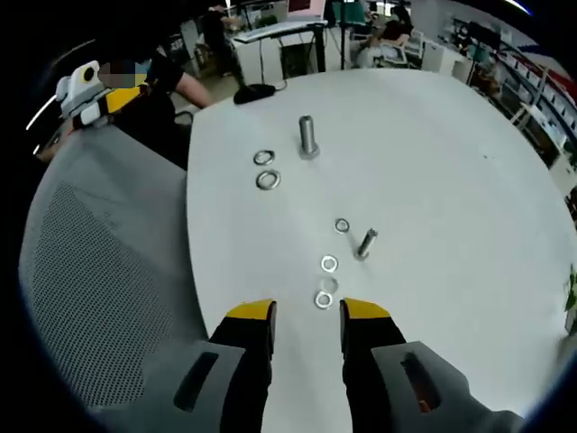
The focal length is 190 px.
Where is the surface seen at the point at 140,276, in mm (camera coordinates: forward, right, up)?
(165, -194, -73)

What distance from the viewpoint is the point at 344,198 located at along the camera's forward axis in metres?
0.241

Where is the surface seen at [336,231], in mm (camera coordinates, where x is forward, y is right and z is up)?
(220, 45, -17)

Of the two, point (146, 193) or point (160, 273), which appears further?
point (146, 193)

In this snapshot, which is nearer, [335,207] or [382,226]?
[382,226]

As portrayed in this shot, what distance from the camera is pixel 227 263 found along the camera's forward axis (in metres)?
0.218

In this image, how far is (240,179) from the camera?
0.279 metres

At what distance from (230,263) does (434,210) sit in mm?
280

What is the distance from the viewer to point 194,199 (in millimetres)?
275

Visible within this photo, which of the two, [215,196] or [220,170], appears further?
[220,170]

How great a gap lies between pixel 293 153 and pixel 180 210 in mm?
214

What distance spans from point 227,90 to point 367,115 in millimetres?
2752

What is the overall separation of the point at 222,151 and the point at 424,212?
1.150ft

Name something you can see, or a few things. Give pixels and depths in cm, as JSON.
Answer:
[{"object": "washer", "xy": [323, 300], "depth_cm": 18.6}]

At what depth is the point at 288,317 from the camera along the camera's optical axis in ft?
0.596

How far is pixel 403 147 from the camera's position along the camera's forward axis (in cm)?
27.7

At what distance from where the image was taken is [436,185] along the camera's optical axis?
0.235 metres

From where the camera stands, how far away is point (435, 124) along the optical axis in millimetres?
309
